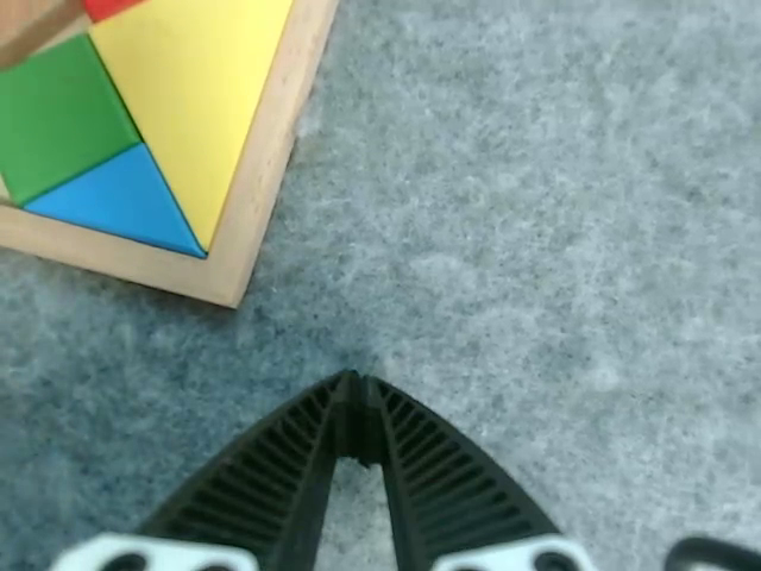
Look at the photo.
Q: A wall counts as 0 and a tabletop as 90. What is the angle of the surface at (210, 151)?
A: around 87°
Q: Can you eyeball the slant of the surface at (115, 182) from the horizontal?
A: around 1°
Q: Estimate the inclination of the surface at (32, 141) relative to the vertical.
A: around 88°
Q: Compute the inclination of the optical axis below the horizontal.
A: around 80°
